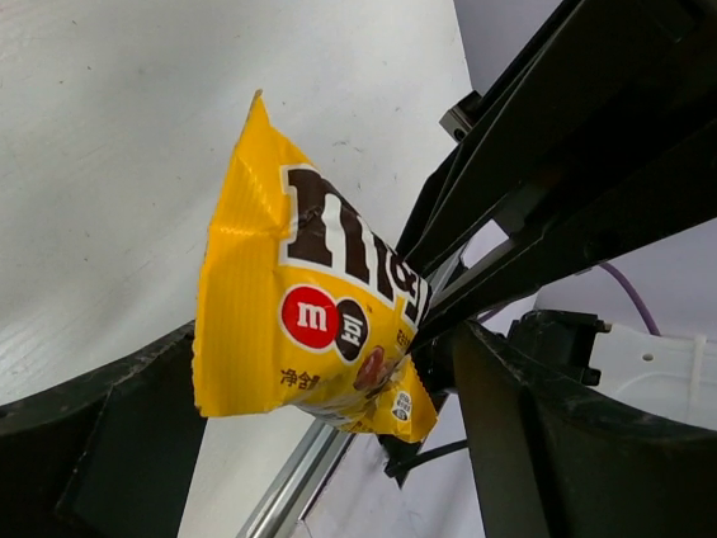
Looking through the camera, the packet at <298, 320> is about 10.3 cm away.
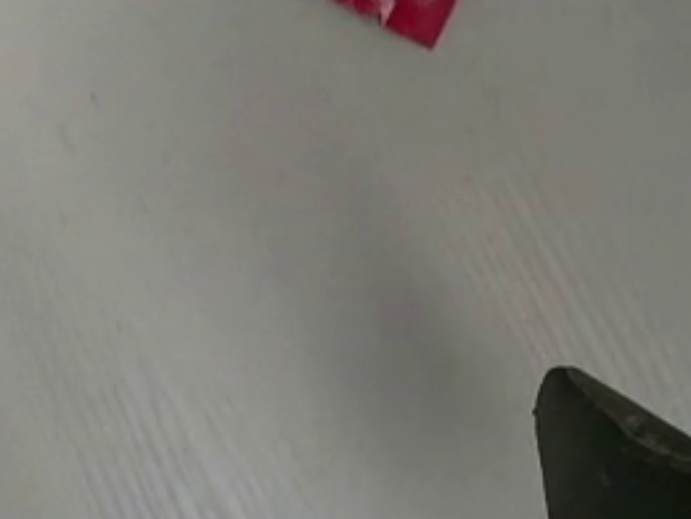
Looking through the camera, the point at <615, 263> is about 30.4 cm away.
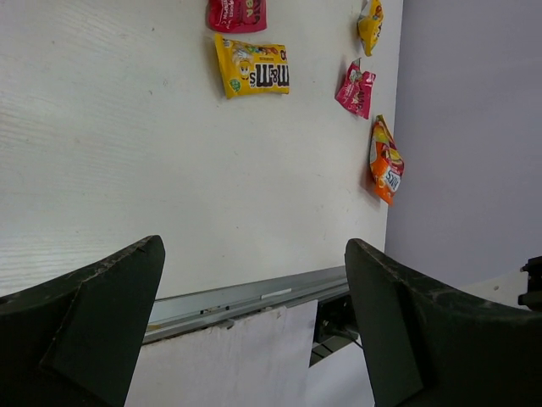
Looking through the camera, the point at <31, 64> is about 22.3 cm away.
